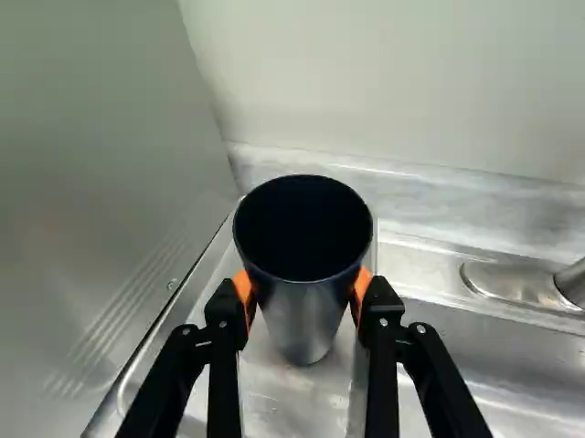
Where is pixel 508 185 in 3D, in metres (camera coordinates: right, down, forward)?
(0.274, -0.056, 0.283)

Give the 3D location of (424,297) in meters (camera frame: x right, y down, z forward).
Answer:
(0.161, 0.091, 0.283)

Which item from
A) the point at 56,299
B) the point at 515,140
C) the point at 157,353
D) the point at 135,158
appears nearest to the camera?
the point at 56,299

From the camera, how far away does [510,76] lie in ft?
0.71

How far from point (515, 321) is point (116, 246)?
0.44 metres

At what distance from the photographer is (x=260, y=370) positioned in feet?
0.76

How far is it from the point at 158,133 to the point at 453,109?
322 millimetres

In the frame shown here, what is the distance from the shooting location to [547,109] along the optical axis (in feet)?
0.74

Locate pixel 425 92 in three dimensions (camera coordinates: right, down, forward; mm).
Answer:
(144, -157, 251)

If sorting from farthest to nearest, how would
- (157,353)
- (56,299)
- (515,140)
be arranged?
1. (515,140)
2. (157,353)
3. (56,299)

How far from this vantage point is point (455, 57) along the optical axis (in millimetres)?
220

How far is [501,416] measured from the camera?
0.670ft

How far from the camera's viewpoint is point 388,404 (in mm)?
85

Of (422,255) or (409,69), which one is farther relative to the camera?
(422,255)

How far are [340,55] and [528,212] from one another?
321 millimetres

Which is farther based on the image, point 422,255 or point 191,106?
point 422,255

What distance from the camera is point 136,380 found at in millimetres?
214

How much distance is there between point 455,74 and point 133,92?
1.025ft

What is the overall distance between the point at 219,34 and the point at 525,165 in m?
0.42

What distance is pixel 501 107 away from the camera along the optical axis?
0.784 ft

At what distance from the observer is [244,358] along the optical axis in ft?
0.79

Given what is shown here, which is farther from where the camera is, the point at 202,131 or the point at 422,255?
the point at 422,255

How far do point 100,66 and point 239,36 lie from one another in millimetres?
175
